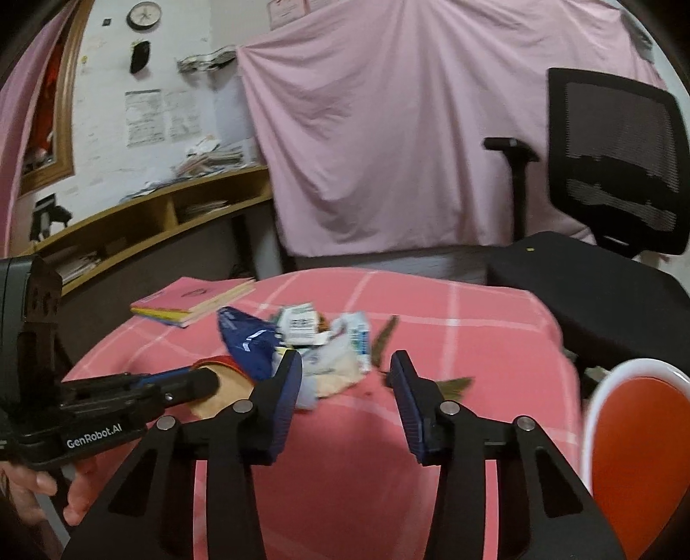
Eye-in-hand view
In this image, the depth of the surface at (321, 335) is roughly 22.4 centimeters.
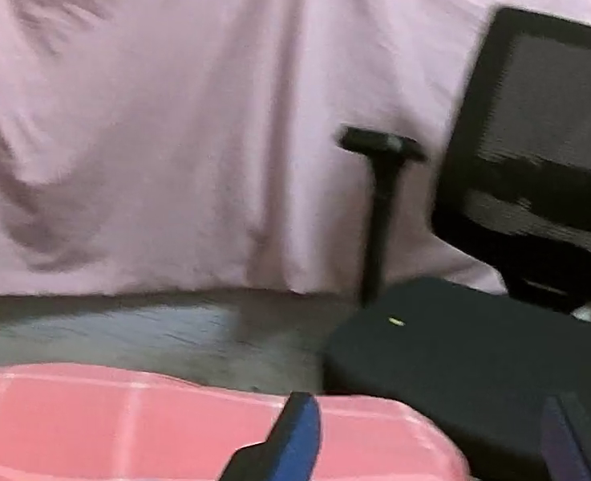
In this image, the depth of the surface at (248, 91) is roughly 93.1 centimeters.
